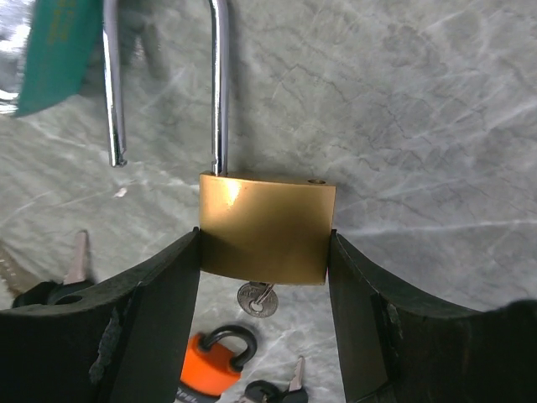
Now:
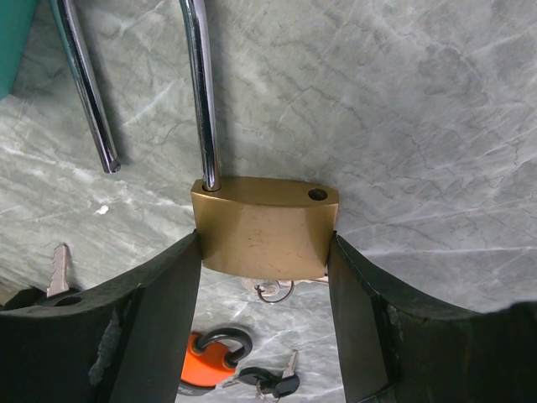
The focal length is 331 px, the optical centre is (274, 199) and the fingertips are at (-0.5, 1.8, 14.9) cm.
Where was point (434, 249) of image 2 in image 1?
[425, 226]
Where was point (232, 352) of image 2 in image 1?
[236, 356]
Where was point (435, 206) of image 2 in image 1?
[418, 177]
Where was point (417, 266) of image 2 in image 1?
[412, 246]
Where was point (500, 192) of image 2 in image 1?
[476, 160]
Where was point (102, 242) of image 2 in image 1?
[119, 227]
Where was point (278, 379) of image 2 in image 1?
[284, 394]
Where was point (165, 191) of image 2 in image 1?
[176, 170]
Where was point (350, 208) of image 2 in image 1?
[341, 182]
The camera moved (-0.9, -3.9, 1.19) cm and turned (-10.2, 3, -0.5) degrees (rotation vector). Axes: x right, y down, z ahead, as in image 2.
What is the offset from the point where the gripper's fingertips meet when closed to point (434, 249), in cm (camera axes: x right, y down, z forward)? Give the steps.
In image 1: (425, 226)
Lens distortion: small
Corrected for the turn = (425, 226) rotated by (10.2, -3, 0.5) degrees = (405, 168)
Parallax in y = 168 - 249 = -81 px
Pixels from centre = 168 - 199 = -31 px
Depth = (focal length × move down - pixels from centre × move ahead) / parallax = (331 × (-3.9) - (-31) × 1.19) / (-81) = (-1290.9 - (-36.89)) / (-81) = -1254.01 / (-81) = 15.5 cm
Right of the camera = (x - centre x) × depth / focal length = (434 - 274) × 15.5 / 331 = 7.5 cm
Down from the camera = (y - centre y) × depth / focal length = (249 - 199) × 15.5 / 331 = 2.3 cm
From the fingertips = (right, down, depth) - fingertips = (7.5, 2.3, 15.5) - (-0.5, 1.8, 14.9) = (8.0, 0.5, 0.6) cm
Between the fingers? no
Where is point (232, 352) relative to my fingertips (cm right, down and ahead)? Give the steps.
In image 1: (236, 356)
Lens distortion: small
Corrected for the turn = (236, 356) rotated by (10.2, -3, 0.5) degrees = (220, 289)
Parallax in y = 289 - 352 = -63 px
Pixels from centre = 289 - 199 = 90 px
Depth = (focal length × move down - pixels from centre × move ahead) / parallax = (331 × (-3.9) - 90 × 1.19) / (-63) = (-1290.9 - 107.1) / (-63) = -1398 / (-63) = 22.2 cm
Right of the camera = (x - centre x) × depth / focal length = (232 - 274) × 22.2 / 331 = -2.8 cm
Down from the camera = (y - centre y) × depth / focal length = (352 - 199) × 22.2 / 331 = 10.3 cm
From the fingertips = (right, down, depth) - fingertips = (-2.8, 10.3, 22.2) - (-0.5, 1.8, 14.9) = (-2.3, 8.5, 7.3) cm
Between the fingers? no
